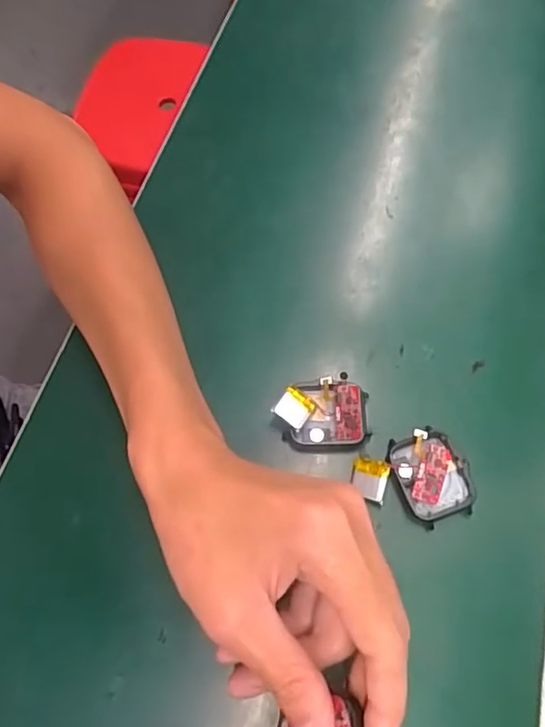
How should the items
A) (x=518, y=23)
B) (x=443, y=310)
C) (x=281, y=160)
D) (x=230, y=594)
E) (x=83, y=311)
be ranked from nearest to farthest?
(x=230, y=594) → (x=83, y=311) → (x=281, y=160) → (x=518, y=23) → (x=443, y=310)

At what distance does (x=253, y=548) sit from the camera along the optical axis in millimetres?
231

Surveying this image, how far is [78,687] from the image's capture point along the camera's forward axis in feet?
0.93

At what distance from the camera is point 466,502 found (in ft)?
1.00

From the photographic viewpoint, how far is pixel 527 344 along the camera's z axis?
72.3 cm

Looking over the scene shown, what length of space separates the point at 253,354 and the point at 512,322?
491mm

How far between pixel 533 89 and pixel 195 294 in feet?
1.27

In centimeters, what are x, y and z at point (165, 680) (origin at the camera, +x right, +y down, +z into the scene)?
(-5.2, 15.4, 28.7)

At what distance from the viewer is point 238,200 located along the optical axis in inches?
15.42

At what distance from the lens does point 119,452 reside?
32.1cm

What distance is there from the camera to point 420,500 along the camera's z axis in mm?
301

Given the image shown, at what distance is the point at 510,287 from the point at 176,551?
0.60 m

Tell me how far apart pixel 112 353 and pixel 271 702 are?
0.615 ft

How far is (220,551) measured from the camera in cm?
23.4

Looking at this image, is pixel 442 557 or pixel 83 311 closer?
pixel 83 311

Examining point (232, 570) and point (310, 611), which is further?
point (310, 611)

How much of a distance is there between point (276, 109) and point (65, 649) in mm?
382

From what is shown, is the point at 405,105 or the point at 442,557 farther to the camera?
the point at 442,557

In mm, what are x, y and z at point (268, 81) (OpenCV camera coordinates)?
(-3, -230, 436)

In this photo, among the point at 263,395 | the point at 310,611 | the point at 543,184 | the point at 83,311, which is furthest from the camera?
the point at 543,184

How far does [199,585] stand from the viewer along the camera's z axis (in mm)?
233

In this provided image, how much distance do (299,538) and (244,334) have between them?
0.546 feet

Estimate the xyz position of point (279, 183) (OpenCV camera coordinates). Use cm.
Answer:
(0.5, -13.2, 39.9)
